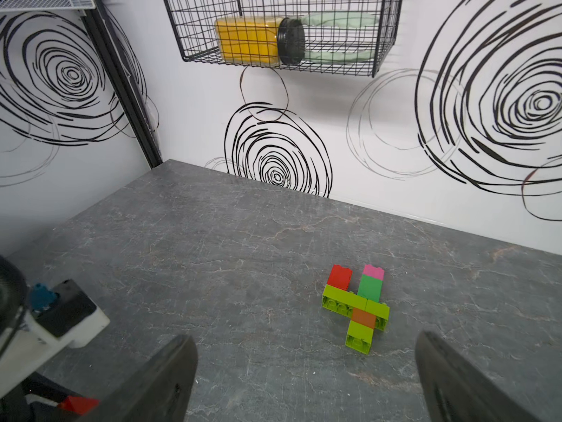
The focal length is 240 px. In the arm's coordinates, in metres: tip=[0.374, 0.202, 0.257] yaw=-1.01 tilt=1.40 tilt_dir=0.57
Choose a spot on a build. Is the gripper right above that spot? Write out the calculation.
Build: at (357, 306)
Spot straight below the gripper: below the picture
Gap right in the picture ~ 0.063 m
Gap up in the picture ~ 0.148 m
Picture right, in the arm's axes = (cos(yaw), sin(yaw)) = (cos(-1.01), sin(-1.01)) = (0.532, -0.847)
Picture up, in the arm's axes = (-sin(yaw), cos(yaw)) = (0.847, 0.532)
Move = gap right * picture right + gap up * picture up = 0.063 * (0.532, -0.847) + 0.148 * (0.847, 0.532) = (0.159, 0.025) m
Target = tip + move = (0.374, 0.202) + (0.159, 0.025) = (0.533, 0.227) m
Length of the move = sqrt(0.159**2 + 0.025**2) = 0.161 m
Lined up (within 0.02 m)? 0.161 >= 0.02, so no
